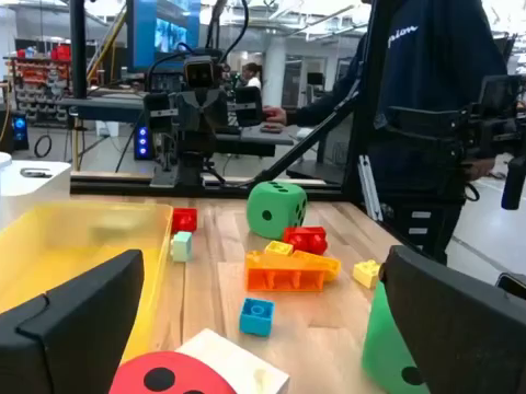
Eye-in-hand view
I need the approach-axis distance from the fingertips to the pink die at (172, 377). Tell me briefly.
=> Estimated 2.2 inches.
Going by the picture from the wrist, should the gripper shift up or shift down to point at the pink die at (172, 377)? Tell me briefly.
=> Go down to aim at the pink die at (172, 377).
left or right to line up w/ the pink die at (172, 377)? Tell me briefly.
=> Left for the pink die at (172, 377).
